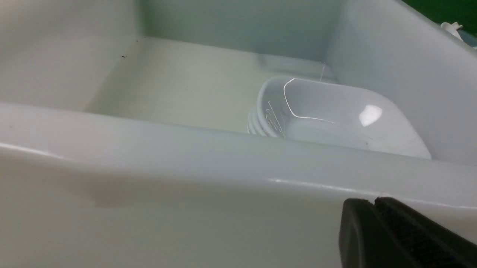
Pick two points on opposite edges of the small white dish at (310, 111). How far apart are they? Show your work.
Actual span ~ 12.3 cm
Edges: (257, 103), (411, 125)
Apparent span = sqrt((411 - 257)**2 + (125 - 103)**2) = 156 px
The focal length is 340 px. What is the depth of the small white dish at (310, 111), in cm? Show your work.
Distance from the camera = focal length * actual span / apparent span = 340 * 12.3 / 156 = 26.8 cm
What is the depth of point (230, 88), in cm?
48.0
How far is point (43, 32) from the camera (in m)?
0.294
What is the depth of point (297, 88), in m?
0.293
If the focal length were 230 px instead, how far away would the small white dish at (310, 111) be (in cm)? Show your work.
Distance from the camera = focal length * actual span / apparent span = 230 * 12.3 / 156 = 18.1 cm
